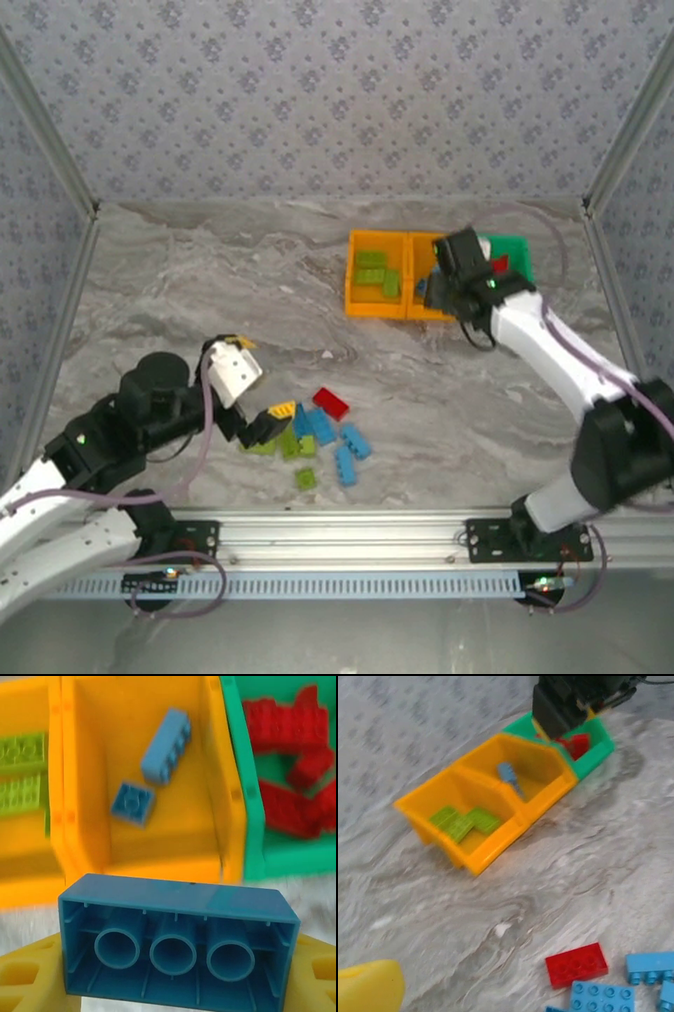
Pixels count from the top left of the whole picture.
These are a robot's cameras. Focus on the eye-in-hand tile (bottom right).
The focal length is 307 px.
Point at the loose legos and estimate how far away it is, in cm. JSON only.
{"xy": [602, 1000], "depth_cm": 30.6}
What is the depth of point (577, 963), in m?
0.33
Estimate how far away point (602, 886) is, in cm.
41.5
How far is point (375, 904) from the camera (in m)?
0.45
